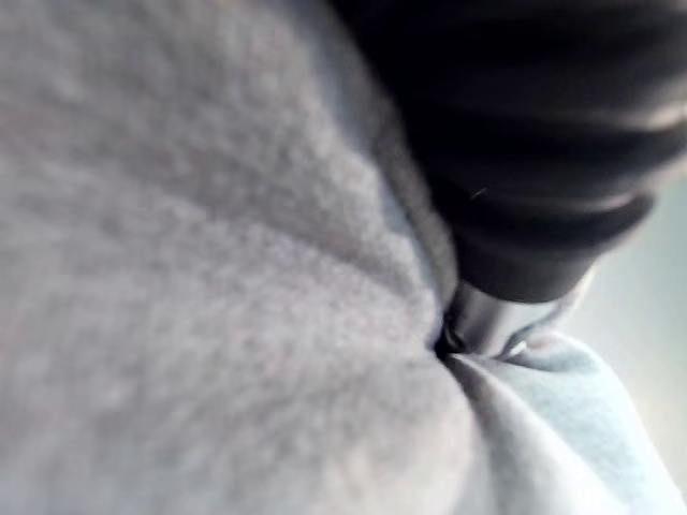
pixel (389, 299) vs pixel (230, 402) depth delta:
25mm
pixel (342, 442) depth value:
66mm
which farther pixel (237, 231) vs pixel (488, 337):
pixel (488, 337)
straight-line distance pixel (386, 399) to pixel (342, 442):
14mm
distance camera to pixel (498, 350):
90mm
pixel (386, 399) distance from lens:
74mm
